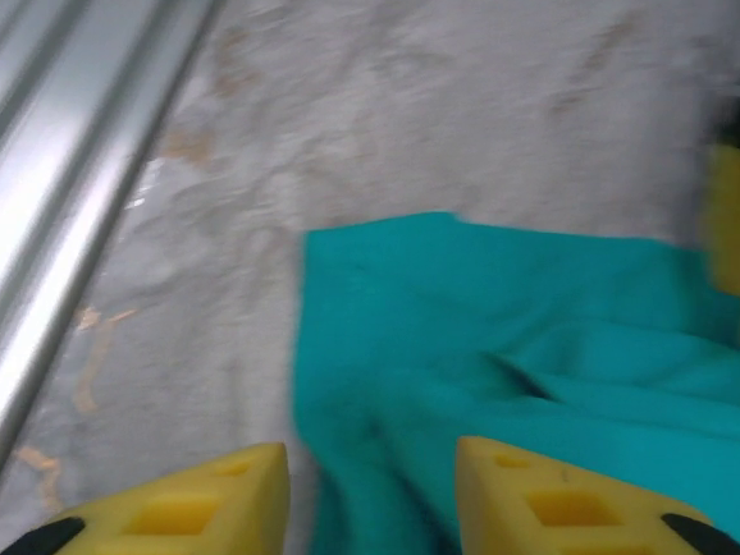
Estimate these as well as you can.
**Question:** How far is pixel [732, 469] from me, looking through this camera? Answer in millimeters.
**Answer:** about 142 mm

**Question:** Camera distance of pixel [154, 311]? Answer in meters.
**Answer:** about 0.171 m

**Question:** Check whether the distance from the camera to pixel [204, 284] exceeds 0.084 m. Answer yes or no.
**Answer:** yes

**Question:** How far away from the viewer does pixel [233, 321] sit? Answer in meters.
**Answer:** about 0.178 m

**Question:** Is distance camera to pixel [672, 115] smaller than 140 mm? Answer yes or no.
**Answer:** no

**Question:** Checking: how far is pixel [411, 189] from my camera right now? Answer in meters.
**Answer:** about 0.217 m

